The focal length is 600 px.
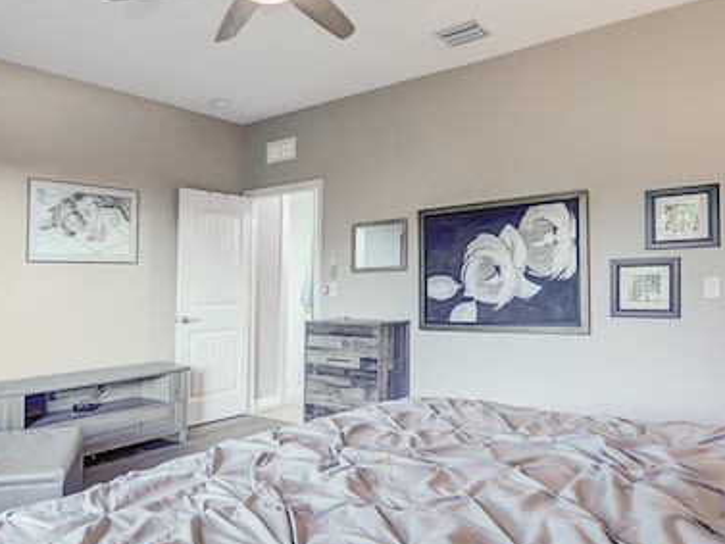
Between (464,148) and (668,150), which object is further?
(464,148)

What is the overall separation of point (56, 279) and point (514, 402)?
130 inches

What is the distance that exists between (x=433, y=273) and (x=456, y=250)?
0.24 meters

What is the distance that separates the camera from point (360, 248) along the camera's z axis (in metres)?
4.90

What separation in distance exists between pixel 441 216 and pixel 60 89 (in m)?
2.98

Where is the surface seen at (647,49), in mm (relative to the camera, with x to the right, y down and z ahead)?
(1613, -1297, 3717)

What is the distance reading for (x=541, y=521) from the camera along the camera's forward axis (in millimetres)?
1354

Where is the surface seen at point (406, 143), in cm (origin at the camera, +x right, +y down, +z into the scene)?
(32, -99, 467)

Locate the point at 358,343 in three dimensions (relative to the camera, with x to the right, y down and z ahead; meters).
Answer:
(-0.05, 0.51, 4.41)

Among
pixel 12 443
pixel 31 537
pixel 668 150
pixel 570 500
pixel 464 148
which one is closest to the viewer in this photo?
pixel 31 537

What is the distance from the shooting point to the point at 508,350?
166 inches

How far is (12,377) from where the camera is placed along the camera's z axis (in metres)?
3.86

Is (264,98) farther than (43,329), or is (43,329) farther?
(264,98)

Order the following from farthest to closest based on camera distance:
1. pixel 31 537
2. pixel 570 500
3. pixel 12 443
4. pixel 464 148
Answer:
pixel 464 148 > pixel 12 443 > pixel 570 500 > pixel 31 537

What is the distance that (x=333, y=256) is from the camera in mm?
5074

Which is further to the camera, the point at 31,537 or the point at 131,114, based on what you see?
the point at 131,114

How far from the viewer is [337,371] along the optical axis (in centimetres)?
449

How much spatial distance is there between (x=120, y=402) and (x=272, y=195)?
229cm

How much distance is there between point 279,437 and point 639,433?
3.97 ft

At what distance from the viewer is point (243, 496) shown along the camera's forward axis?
1443mm

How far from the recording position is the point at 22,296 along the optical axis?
3.93m

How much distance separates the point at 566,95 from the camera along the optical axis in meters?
3.99

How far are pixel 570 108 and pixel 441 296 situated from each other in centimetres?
149
